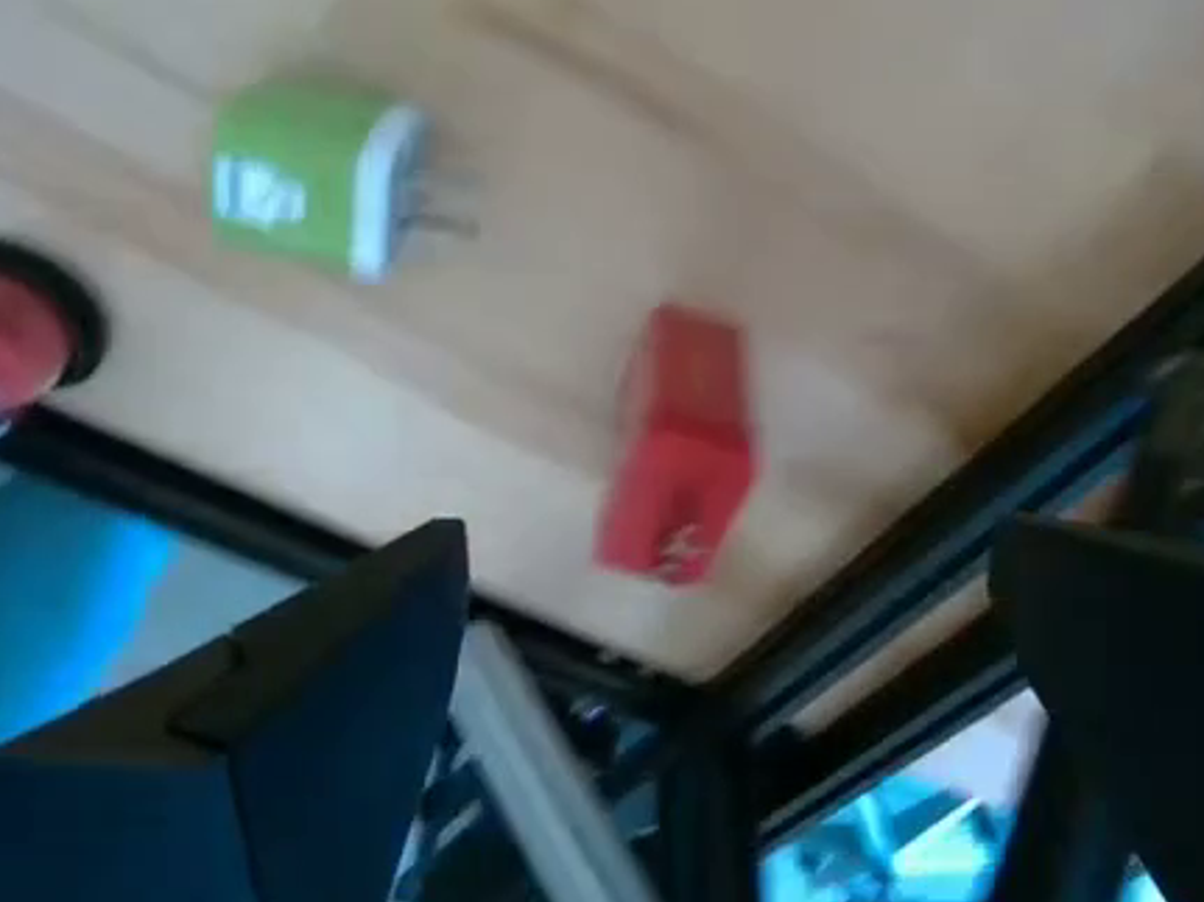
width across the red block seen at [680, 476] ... 3.1 cm
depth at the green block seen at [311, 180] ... 18.8 cm
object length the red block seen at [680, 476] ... 7.0 cm
